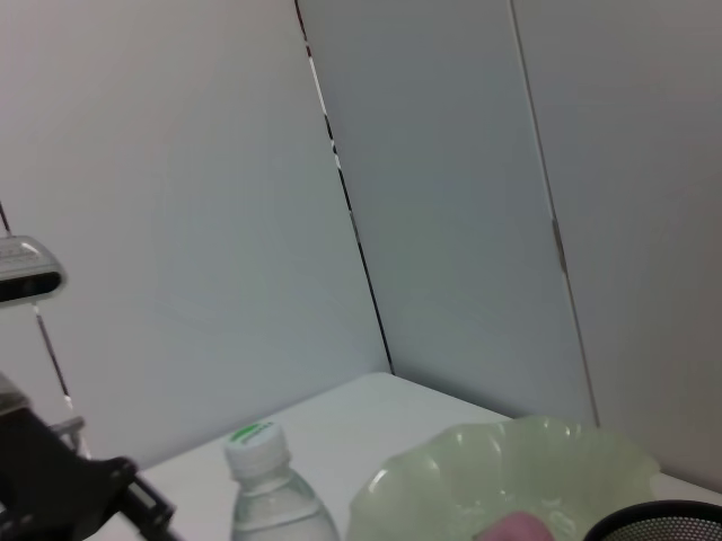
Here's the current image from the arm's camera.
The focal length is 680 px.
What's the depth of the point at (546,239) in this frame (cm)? 59.0 cm
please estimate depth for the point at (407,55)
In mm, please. 695 mm
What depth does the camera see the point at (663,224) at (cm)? 47.8 cm
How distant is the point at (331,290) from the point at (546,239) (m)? 0.396 m
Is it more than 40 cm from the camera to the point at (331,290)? yes
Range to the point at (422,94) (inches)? 27.2 in
